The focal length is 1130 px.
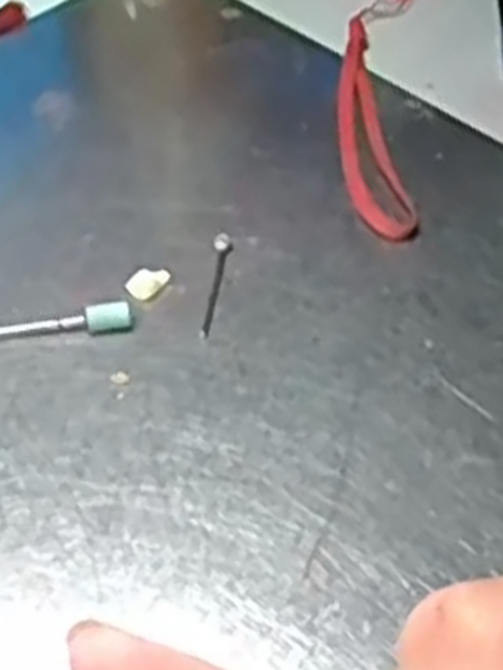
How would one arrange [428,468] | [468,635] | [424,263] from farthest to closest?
[424,263] > [428,468] > [468,635]

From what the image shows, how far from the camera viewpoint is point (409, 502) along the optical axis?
0.918 ft

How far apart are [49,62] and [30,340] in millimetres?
140

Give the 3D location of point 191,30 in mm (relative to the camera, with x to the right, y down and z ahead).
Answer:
(-22, -110, 431)

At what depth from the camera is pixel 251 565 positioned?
26.6 cm

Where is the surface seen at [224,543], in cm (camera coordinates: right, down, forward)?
(-0.6, 5.0, 27.0)

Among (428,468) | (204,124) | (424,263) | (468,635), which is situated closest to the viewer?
(468,635)

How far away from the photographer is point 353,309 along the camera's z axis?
0.327m

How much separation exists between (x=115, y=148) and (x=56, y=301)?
0.252ft

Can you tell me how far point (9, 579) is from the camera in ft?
0.853

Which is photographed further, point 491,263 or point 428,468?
point 491,263

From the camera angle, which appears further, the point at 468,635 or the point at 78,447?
the point at 78,447

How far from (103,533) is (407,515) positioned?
75mm

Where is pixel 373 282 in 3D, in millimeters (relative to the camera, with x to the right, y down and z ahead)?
(36, -15, 335)

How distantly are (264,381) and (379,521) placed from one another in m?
0.054

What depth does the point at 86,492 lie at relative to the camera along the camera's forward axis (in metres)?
0.279

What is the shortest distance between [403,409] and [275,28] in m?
0.186

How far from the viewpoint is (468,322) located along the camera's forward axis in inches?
12.83

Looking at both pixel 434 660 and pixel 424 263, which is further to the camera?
pixel 424 263

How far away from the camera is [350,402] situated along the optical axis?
0.303 metres

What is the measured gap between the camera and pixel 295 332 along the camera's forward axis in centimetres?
32.1

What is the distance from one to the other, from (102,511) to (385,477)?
72mm

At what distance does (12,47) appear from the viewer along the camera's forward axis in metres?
0.422
